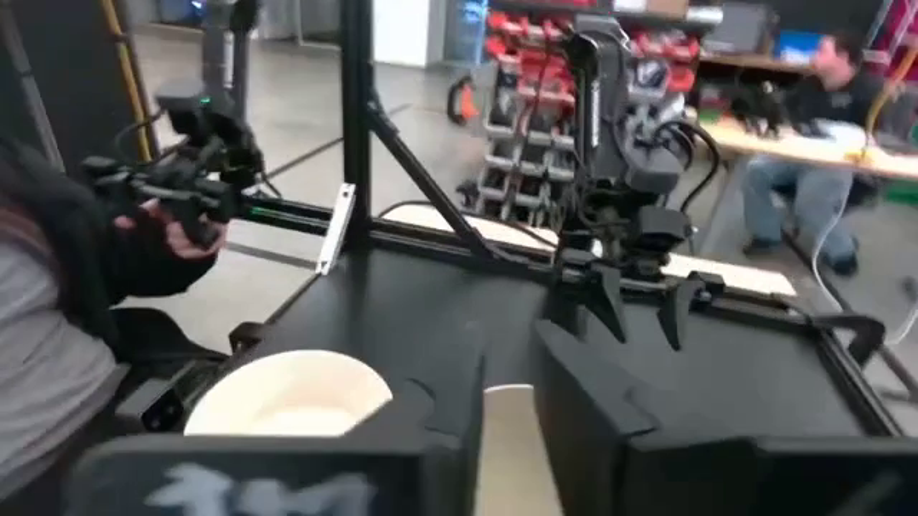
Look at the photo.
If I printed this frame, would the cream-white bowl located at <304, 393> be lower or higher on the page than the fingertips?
lower
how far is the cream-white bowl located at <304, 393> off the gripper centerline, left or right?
0.168 meters to the left
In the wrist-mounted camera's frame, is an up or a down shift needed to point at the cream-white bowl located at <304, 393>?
down
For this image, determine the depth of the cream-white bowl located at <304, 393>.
around 0.457 meters
